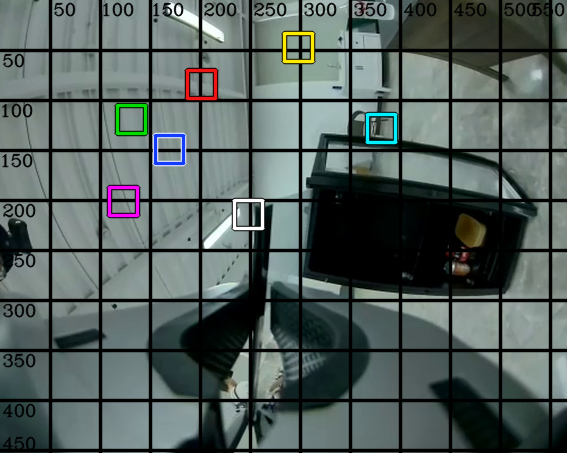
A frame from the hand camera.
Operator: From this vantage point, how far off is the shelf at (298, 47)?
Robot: 2.14 m.
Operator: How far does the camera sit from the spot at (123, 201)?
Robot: 1.26 m.
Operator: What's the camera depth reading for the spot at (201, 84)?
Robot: 1.61 m.
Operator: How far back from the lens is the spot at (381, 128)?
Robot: 2.40 m.
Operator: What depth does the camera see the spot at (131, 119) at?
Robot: 1.08 m.
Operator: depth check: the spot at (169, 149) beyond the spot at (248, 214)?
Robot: No.
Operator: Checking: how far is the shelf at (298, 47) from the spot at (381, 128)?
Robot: 2.15 m.
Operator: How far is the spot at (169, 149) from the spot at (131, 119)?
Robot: 0.62 m.
